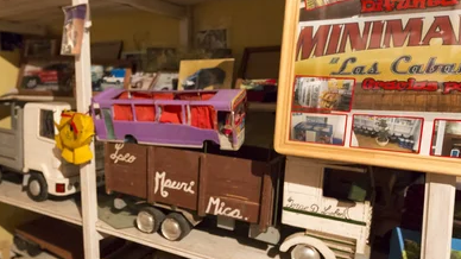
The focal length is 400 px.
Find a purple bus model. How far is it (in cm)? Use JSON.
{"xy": [171, 117], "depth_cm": 87.7}
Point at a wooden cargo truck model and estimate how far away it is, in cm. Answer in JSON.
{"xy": [195, 188], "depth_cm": 87.9}
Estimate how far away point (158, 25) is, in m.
1.289
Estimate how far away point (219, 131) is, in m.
0.820
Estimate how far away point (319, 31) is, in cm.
67.0
